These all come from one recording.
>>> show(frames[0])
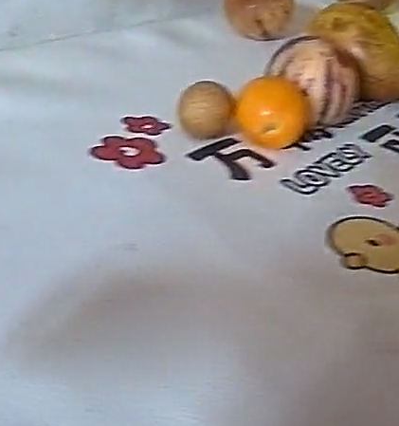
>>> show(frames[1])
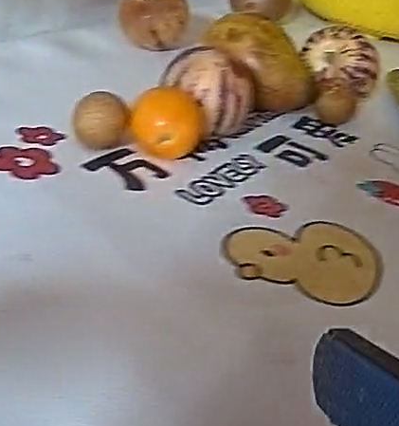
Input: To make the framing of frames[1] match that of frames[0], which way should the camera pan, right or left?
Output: left
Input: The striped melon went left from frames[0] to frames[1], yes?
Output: yes
